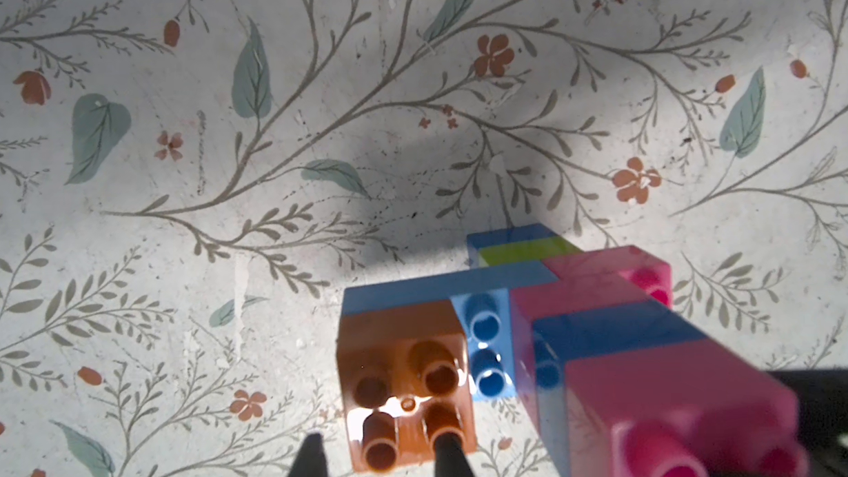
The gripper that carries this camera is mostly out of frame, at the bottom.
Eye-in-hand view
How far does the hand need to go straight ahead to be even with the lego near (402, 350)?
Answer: 0.9 inches from the fingertips.
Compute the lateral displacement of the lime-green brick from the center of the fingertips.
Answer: For the lime-green brick: 1.5 inches to the right.
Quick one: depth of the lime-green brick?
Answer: Looks like 6.1 inches.
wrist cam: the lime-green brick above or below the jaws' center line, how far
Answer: Should be 0.1 inches up.
